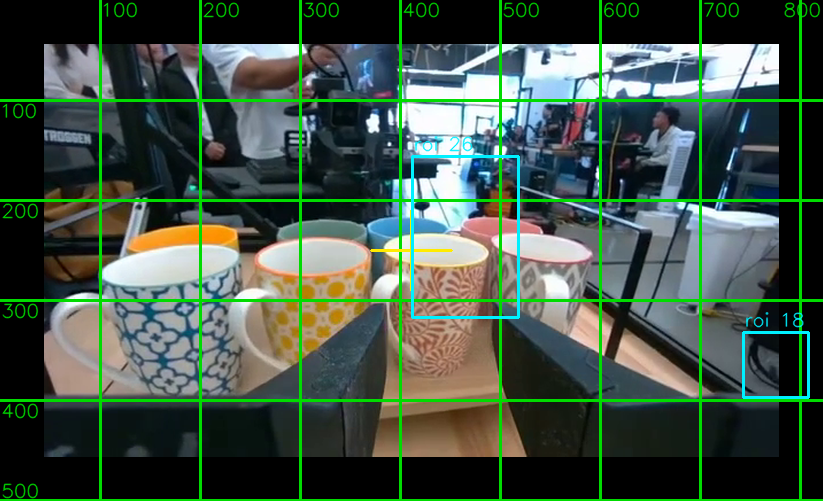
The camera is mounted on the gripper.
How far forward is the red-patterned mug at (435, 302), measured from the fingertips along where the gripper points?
16.1 centimeters
